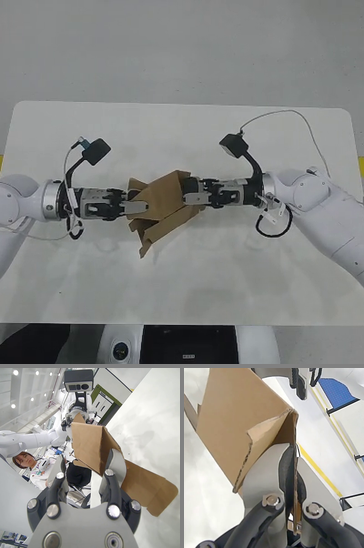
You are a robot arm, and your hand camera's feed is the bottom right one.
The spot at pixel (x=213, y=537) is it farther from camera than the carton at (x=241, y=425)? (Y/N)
Y
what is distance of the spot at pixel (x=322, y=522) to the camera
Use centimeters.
8.0 cm
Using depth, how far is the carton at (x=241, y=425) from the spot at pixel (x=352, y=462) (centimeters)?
406.3 cm
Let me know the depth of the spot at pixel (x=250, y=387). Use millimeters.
126 mm
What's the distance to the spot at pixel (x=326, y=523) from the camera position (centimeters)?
7.9 cm
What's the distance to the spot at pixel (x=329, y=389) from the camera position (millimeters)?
3177 mm
